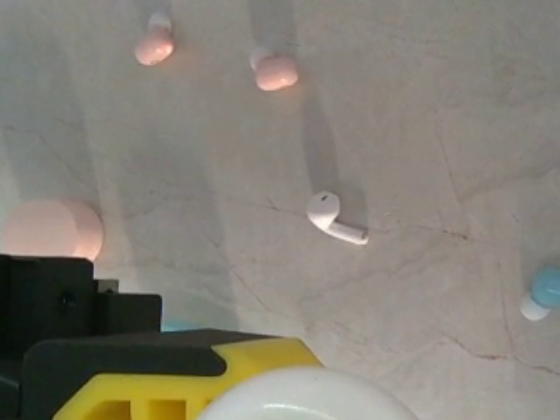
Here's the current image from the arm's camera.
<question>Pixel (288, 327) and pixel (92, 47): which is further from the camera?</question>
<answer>pixel (92, 47)</answer>
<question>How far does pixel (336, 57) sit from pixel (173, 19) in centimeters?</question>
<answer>roughly 10 centimeters</answer>
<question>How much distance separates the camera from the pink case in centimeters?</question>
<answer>roughly 37 centimeters</answer>
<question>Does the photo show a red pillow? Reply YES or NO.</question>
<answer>NO</answer>
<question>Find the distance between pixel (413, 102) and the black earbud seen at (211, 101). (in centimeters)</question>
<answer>not in the image</answer>
